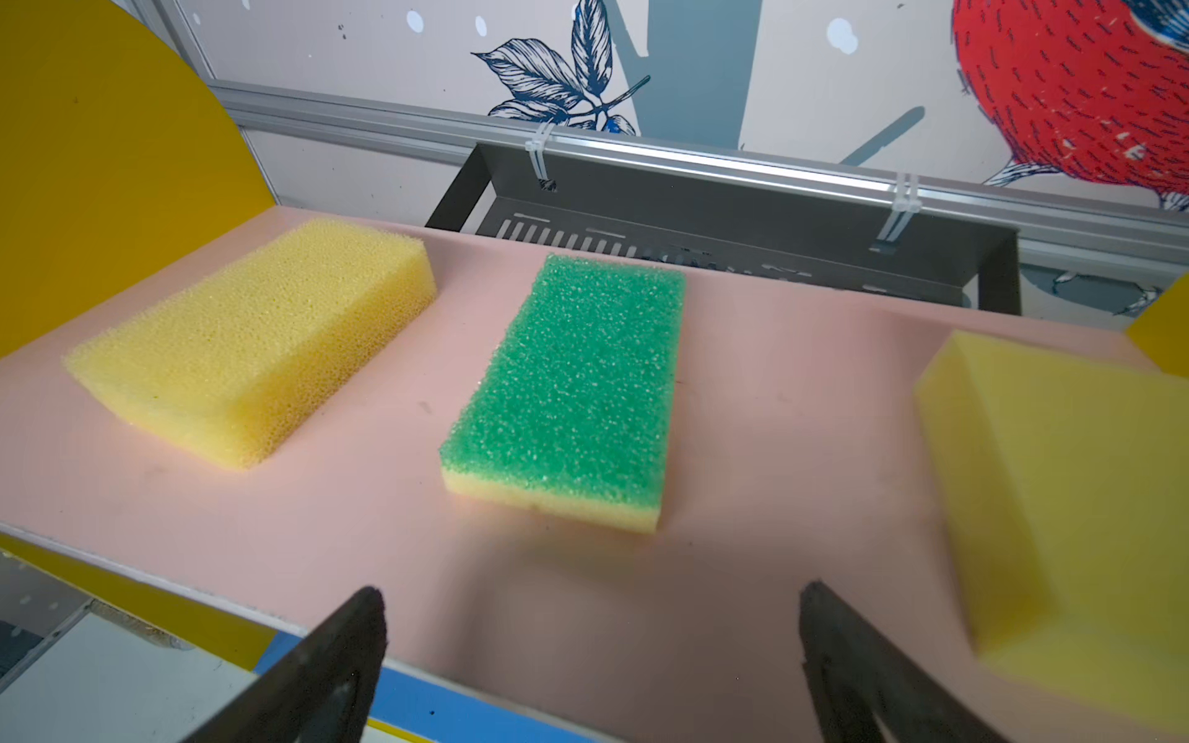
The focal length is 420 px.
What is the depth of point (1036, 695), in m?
0.103
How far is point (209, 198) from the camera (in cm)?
24.5
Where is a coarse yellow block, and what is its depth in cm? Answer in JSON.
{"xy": [220, 367], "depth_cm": 13.9}
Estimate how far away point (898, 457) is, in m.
0.150
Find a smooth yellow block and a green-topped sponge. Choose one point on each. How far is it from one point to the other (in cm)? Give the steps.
Smooth yellow block: at (1059, 437), depth ≈ 12.0 cm
Green-topped sponge: at (559, 434), depth ≈ 12.9 cm
Offset across the image ≈ 14.5 cm
Depth offset = 12.9 − 12.0 = 0.9 cm
Total distance = √(offset across the image² + depth offset²) = √(14.5² + 0.9²) = 14.5 cm
